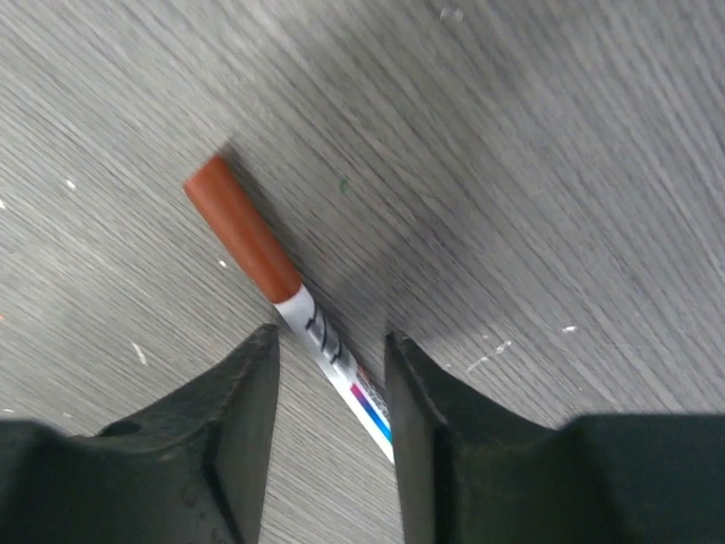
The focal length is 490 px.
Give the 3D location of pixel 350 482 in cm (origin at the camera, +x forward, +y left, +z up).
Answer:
(19.7, 0.5, -8.5)

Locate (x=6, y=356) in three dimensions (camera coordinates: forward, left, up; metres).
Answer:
(0.165, 0.126, -0.030)

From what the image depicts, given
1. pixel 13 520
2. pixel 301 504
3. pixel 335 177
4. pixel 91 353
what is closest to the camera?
pixel 13 520

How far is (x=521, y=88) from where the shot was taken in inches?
4.29

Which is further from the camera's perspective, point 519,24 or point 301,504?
point 301,504

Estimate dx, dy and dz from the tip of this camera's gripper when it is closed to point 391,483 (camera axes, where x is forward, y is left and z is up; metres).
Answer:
(0.047, -0.021, -0.065)

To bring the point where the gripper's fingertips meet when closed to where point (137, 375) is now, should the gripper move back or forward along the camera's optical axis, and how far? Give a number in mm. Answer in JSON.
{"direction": "forward", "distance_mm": 18}

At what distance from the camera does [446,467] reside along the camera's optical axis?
6.2 cm

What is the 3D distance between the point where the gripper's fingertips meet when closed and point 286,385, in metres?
0.031

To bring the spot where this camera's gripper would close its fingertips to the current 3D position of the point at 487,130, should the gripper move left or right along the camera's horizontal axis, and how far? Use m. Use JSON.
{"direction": "right", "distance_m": 0.038}

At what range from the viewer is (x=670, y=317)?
5.60 inches

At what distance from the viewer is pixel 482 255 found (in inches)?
5.26

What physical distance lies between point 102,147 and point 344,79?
6.4 centimetres

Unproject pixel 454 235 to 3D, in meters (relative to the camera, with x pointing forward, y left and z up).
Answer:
(0.130, -0.024, 0.010)

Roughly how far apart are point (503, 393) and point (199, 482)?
0.122 metres

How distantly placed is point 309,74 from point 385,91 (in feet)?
0.057

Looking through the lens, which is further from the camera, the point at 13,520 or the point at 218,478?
the point at 218,478

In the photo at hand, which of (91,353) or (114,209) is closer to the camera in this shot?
(114,209)

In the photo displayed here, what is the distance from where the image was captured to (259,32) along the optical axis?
0.104 metres

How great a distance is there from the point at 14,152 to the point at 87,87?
0.098ft

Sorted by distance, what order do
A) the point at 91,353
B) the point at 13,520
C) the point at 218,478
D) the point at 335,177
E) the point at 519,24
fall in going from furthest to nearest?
the point at 91,353 → the point at 335,177 → the point at 519,24 → the point at 218,478 → the point at 13,520

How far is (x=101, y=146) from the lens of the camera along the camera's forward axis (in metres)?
0.120

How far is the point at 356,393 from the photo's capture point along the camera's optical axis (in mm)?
161

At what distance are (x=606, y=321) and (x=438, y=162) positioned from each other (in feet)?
0.231

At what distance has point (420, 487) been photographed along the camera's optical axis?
0.083 metres

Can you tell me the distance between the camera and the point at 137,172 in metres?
0.124

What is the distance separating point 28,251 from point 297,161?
0.087 metres
